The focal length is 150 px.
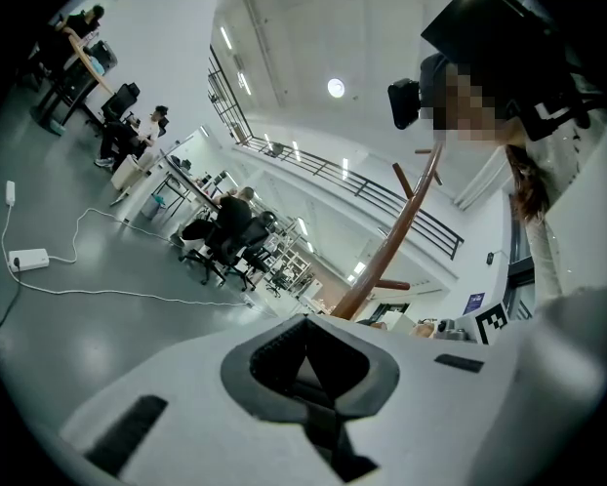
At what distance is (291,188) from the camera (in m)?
4.072

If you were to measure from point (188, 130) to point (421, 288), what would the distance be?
746.0 cm

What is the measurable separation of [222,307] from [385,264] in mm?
1766

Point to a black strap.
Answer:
(333, 439)

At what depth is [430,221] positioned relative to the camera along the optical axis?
2918 millimetres

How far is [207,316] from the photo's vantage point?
1.148 metres

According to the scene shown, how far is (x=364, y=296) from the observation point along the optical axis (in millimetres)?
235

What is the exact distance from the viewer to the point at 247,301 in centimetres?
210.2

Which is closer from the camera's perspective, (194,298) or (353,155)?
(194,298)

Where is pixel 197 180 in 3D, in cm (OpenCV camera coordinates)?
(-145.3, -86.5, 168.7)

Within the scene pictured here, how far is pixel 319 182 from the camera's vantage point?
3.518 metres

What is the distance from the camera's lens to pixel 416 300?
3.313 m

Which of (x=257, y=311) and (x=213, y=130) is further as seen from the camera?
(x=213, y=130)

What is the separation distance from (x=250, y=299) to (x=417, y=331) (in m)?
2.520

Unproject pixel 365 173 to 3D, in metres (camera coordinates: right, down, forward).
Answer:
(1.837, -2.081, 3.955)

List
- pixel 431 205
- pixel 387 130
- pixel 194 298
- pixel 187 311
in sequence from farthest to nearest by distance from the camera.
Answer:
1. pixel 387 130
2. pixel 431 205
3. pixel 194 298
4. pixel 187 311

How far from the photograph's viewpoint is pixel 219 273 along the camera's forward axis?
1.902 metres

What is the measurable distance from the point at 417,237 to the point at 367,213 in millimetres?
1164
